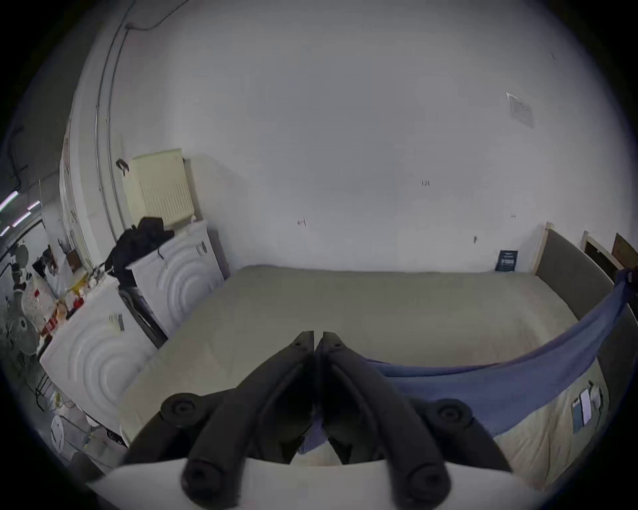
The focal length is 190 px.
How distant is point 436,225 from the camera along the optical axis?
2.761 ft

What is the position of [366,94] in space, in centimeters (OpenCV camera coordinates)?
(21.4, -72.9, 62.9)

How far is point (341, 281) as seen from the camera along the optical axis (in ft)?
3.082

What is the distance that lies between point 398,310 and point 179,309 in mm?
1070

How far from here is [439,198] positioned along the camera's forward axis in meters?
0.779

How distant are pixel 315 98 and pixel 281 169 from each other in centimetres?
40.2

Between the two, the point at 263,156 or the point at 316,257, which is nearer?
the point at 263,156

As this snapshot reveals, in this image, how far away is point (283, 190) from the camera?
94.4cm

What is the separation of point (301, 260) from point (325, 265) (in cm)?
14.5

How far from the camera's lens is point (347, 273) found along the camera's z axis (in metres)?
0.999

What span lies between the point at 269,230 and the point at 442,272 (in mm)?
1013

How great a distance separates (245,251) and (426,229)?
1094mm

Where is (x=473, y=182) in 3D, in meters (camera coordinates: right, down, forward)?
(0.772, -0.369, 0.687)

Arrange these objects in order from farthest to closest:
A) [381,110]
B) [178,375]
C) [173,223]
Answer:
[173,223] > [381,110] > [178,375]

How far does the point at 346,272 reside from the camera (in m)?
1.011

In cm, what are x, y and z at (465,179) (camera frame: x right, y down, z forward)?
(72.2, -37.9, 69.6)

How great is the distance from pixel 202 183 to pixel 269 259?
2.253 ft

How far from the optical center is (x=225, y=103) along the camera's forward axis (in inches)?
29.41

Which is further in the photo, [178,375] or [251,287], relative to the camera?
[251,287]

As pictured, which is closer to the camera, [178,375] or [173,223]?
[178,375]

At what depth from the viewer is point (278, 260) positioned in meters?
1.159

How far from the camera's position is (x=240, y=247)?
3.887 feet

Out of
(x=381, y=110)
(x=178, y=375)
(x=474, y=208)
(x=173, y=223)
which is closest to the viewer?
(x=178, y=375)
